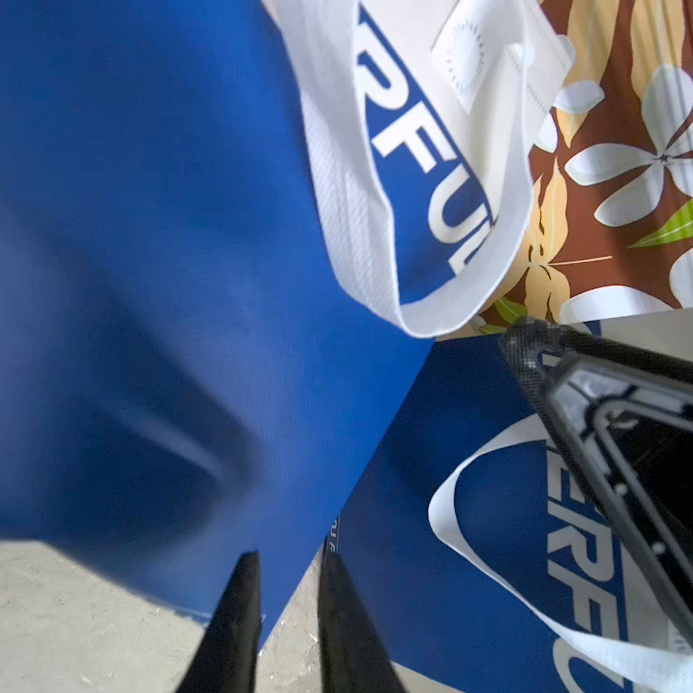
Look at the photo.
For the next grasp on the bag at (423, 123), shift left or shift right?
right

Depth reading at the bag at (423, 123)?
around 130 mm

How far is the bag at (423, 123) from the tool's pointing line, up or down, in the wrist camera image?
91 mm up

